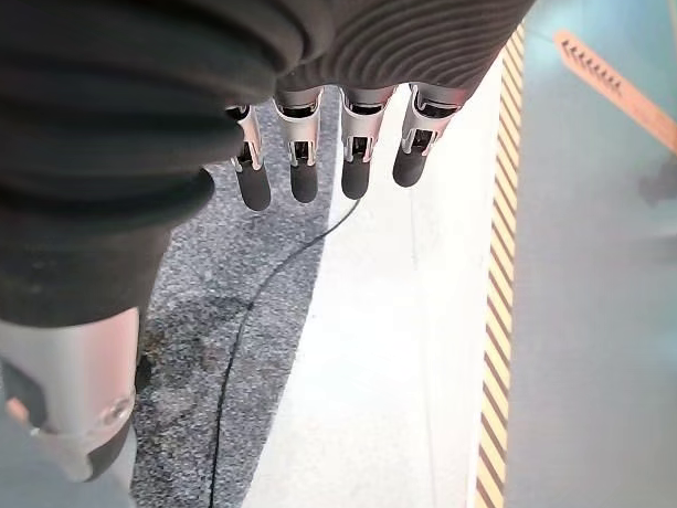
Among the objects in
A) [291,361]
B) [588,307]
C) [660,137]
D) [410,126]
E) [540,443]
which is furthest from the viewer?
[660,137]

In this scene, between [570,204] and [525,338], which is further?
[570,204]

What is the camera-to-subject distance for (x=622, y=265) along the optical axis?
3.883ft

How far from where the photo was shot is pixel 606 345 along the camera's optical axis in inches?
41.10

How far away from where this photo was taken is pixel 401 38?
79 millimetres

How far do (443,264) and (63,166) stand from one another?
2.740 ft

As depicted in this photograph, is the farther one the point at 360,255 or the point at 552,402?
the point at 552,402

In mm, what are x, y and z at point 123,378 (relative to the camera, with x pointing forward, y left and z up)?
(64, 41, -24)

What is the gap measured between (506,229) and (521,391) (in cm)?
41.6

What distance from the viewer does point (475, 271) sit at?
2.878 ft

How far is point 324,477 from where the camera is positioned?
567mm

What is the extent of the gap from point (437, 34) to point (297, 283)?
55.6cm

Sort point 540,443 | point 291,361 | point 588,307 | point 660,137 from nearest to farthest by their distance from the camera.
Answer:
1. point 291,361
2. point 540,443
3. point 588,307
4. point 660,137

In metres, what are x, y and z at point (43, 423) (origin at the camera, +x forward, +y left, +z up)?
(0.059, 0.053, -0.030)

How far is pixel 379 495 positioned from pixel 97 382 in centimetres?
69.9

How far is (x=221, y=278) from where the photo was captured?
21.67 inches

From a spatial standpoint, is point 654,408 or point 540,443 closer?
point 540,443

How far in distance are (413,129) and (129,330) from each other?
123 millimetres

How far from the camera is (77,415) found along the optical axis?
61 mm

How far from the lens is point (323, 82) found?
0.316ft

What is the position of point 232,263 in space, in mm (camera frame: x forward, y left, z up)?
(564, 172, -16)

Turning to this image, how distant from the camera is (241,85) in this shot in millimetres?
61

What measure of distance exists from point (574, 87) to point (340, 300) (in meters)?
1.297
